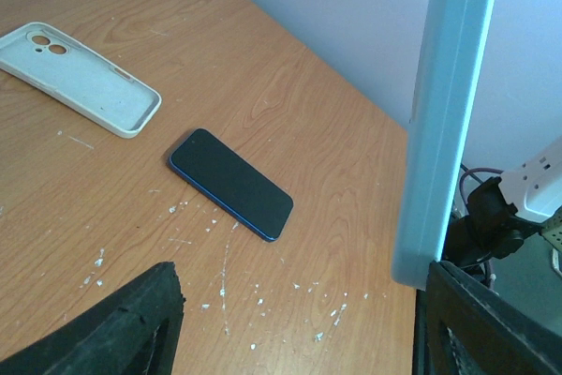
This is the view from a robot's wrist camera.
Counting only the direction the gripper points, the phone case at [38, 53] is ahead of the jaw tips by 30.0 cm.
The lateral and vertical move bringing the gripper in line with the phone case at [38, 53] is 26.6 cm left and 0.7 cm up.
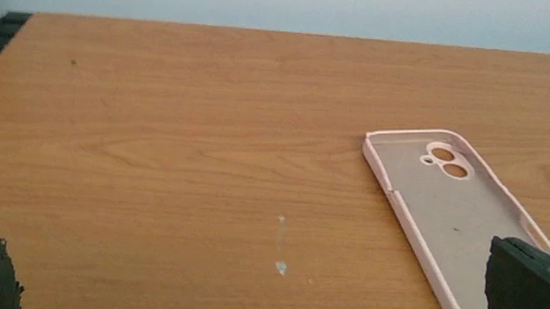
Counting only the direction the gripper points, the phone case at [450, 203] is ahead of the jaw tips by 17.9 cm.
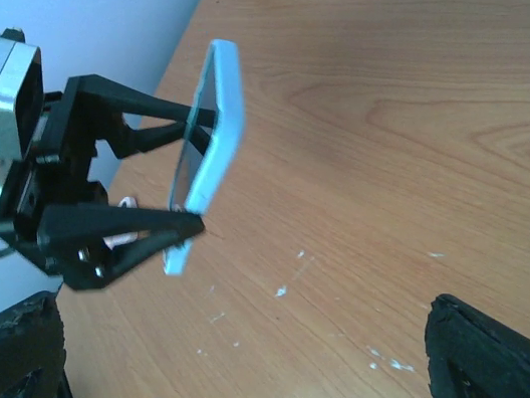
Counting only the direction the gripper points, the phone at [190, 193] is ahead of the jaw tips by 11.1 cm.
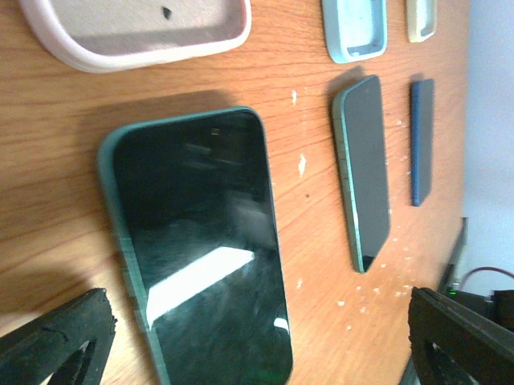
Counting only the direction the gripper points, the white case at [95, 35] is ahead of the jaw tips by 2.8 cm.
